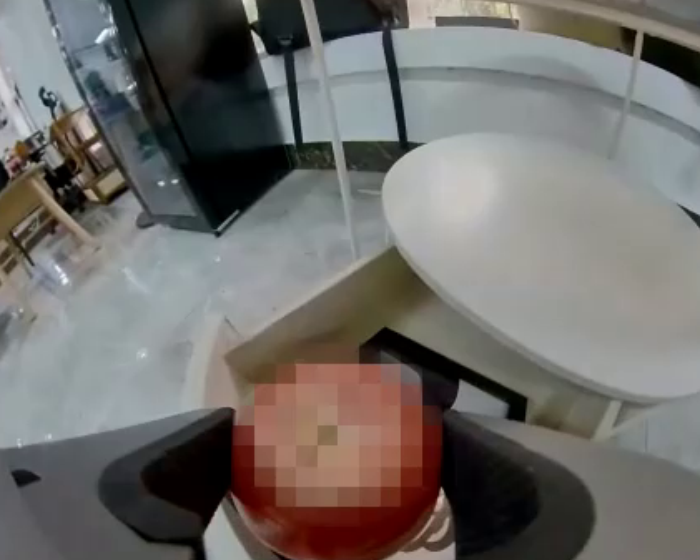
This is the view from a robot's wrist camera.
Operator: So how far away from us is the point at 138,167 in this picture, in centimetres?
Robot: 58.9 cm
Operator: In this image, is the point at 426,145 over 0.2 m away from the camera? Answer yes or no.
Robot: Yes
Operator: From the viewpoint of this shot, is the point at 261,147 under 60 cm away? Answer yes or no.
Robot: No
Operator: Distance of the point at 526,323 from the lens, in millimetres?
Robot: 151 mm
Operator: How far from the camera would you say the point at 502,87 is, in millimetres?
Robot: 469 mm
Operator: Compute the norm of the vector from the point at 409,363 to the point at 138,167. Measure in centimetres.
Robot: 89.2 cm
